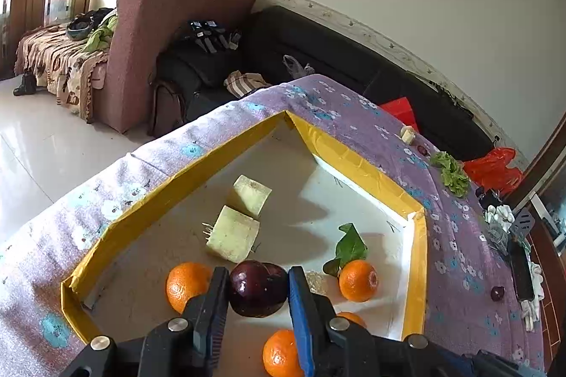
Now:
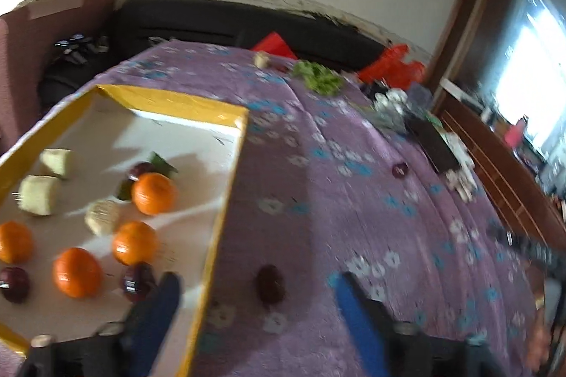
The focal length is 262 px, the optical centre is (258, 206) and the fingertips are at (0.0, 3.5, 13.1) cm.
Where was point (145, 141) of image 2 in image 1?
[330, 201]
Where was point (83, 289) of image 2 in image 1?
out of view
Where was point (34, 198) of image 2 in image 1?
[232, 240]
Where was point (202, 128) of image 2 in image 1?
[376, 205]
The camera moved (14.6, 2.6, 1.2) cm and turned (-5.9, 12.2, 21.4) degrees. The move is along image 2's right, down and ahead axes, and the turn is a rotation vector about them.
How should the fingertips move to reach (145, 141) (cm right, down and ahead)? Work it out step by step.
Match in image 1: (330, 201)
Lens distortion: too large to triangulate
Depth ~ 29.0 cm
Right of the camera ~ -13.8 cm
Down from the camera ~ -7.9 cm
From the fingertips = (right, down, depth) - fingertips = (-13.8, -7.9, 29.0) - (0.0, 3.5, 13.1) = (-13.8, -11.4, 15.9) cm
Is that point where the fingertips would close? no
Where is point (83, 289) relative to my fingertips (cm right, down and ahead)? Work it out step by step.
Match in image 1: out of view, so can't triangulate
Depth ~ 13.9 cm
Right of the camera ~ -11.7 cm
Down from the camera ~ 5.6 cm
From the fingertips = (right, down, depth) - fingertips = (-11.7, 5.6, 13.9) - (0.0, 3.5, 13.1) = (-11.7, 2.1, 0.8) cm
Is that point where the fingertips would close? no
